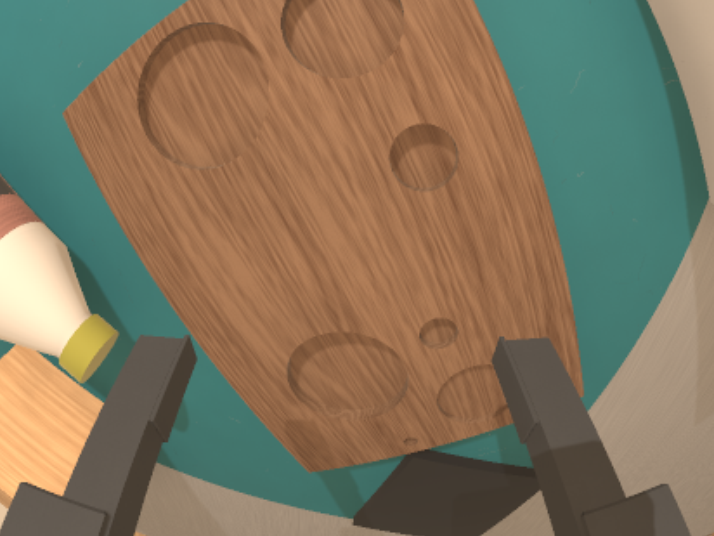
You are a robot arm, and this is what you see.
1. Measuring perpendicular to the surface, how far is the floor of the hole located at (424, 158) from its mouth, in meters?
Roughly 0.005 m.
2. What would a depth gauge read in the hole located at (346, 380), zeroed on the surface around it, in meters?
Roughly 0.007 m.
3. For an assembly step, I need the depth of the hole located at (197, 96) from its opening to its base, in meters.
Roughly 0.005 m.
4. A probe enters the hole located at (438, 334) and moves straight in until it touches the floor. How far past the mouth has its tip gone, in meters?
Roughly 0.004 m.
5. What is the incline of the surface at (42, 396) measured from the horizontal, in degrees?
Roughly 90 degrees.
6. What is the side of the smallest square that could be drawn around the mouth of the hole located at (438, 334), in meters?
Roughly 0.015 m.
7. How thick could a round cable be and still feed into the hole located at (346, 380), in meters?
Roughly 0.051 m.
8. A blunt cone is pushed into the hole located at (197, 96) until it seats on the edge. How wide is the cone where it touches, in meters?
Roughly 0.050 m.
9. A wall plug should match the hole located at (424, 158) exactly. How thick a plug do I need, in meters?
Roughly 0.022 m.
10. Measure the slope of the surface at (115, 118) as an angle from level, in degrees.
Roughly 0 degrees.
